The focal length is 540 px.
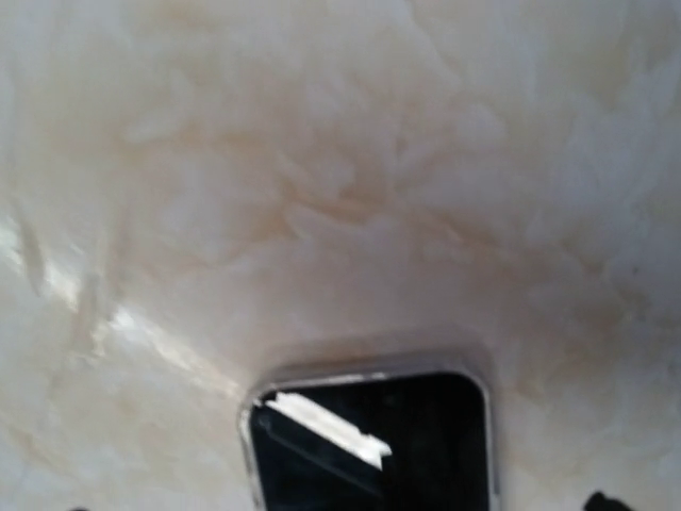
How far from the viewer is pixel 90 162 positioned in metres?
0.159

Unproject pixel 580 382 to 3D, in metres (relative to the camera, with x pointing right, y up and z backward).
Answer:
(0.077, -0.040, -0.160)

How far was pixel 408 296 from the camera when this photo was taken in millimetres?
159

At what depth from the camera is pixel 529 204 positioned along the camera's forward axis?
15.4 cm

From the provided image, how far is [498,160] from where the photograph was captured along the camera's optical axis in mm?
153

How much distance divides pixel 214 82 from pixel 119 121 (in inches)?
1.26

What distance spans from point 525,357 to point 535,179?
0.054 m

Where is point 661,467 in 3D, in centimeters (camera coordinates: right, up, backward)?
(11.2, -7.3, -16.3)

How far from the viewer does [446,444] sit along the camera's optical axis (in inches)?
6.14

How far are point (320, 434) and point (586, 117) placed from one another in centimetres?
12.4

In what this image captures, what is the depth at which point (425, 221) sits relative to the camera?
15.6 cm

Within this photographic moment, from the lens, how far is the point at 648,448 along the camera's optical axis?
16.2 cm

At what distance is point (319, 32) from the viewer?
152 millimetres

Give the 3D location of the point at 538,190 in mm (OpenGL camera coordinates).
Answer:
(60, 19, -154)

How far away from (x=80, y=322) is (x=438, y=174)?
4.78 inches

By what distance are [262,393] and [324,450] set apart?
0.025 metres

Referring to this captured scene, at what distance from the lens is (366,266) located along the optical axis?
0.521 ft
